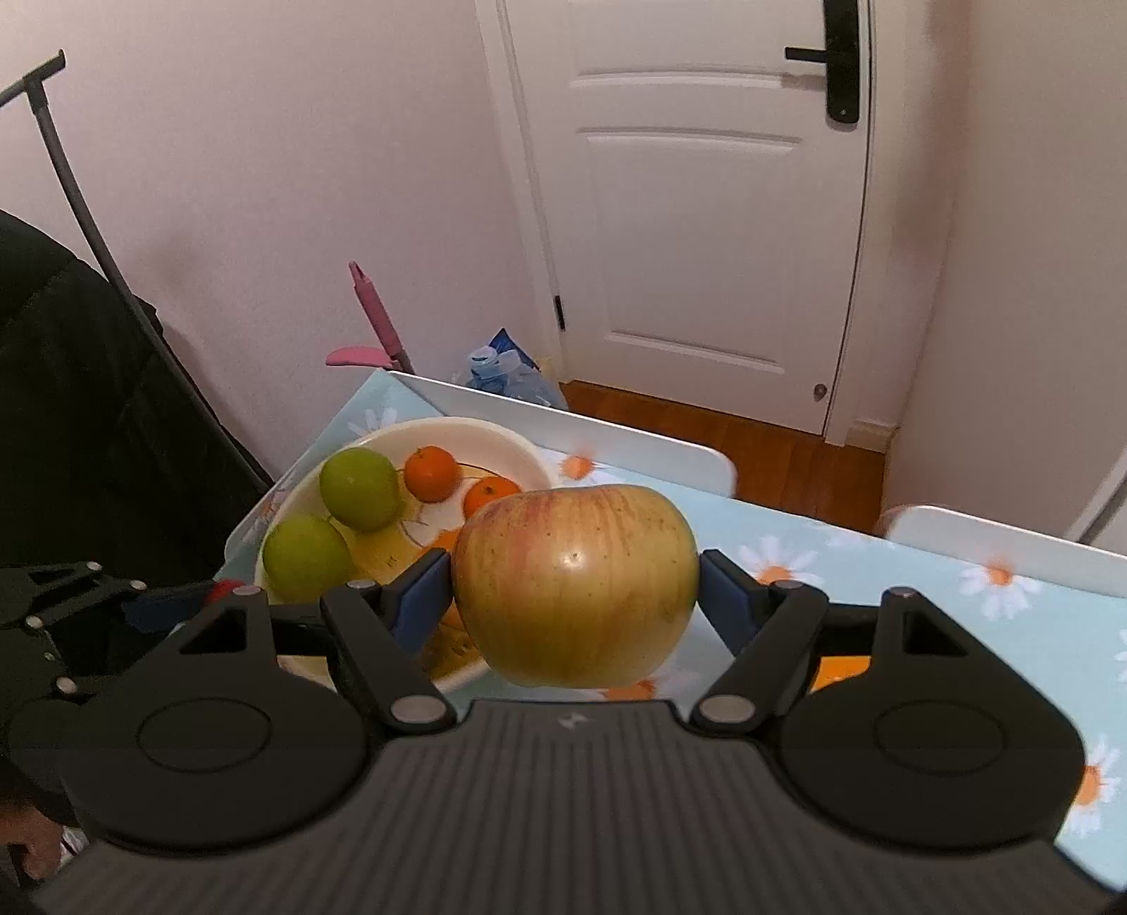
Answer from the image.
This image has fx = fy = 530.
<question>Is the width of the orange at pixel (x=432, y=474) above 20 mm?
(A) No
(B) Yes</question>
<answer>(B) Yes</answer>
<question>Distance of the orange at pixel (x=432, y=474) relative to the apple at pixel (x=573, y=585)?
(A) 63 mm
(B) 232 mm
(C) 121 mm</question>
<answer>(B) 232 mm</answer>
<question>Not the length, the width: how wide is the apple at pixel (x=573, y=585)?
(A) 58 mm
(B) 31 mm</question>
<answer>(A) 58 mm</answer>
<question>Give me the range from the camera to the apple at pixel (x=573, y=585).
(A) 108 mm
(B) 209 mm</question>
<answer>(A) 108 mm</answer>
